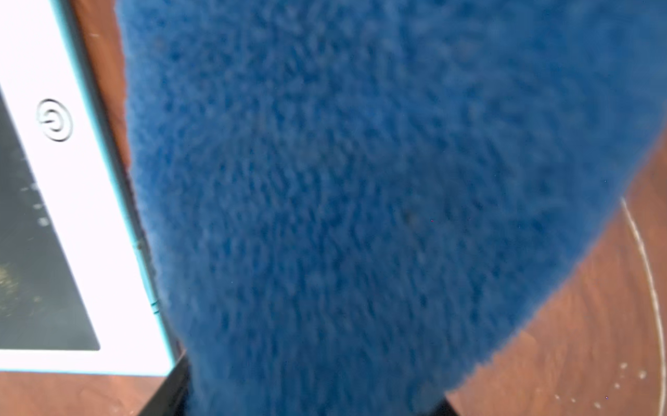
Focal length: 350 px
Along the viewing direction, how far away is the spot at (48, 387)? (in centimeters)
~15 centimeters
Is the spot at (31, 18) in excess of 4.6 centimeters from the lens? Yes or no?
yes
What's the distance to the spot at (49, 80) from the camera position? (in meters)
~0.10 meters
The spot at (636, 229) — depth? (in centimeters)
~10 centimeters
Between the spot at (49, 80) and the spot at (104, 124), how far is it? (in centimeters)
~2 centimeters
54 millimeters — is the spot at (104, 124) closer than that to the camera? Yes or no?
no
